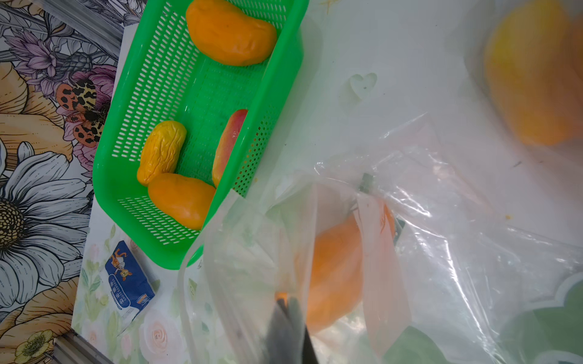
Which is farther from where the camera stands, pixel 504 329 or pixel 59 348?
pixel 59 348

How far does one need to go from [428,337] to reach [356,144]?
21.7 cm

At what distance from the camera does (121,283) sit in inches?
14.43

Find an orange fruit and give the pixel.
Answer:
[334,278]

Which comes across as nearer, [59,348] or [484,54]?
[484,54]

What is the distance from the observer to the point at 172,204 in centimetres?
28.3

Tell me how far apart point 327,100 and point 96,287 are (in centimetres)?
59.1

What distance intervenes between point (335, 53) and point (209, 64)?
0.226m

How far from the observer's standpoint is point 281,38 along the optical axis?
0.681ft

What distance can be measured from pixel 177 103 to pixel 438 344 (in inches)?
19.53

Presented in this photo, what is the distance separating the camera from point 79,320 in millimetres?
463

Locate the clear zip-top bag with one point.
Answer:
[441, 251]

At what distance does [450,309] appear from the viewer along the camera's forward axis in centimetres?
21.4

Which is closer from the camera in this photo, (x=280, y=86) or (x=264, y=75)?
(x=264, y=75)

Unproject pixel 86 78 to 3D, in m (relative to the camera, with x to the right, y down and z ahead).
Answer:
(-0.476, -0.250, 0.486)

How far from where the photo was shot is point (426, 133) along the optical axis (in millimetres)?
236

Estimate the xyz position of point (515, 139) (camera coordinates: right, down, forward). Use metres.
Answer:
(0.233, -0.048, 0.206)

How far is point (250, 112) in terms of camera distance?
0.217 m

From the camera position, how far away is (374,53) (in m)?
0.265

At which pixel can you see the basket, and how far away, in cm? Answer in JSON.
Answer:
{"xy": [202, 95], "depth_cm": 36.7}
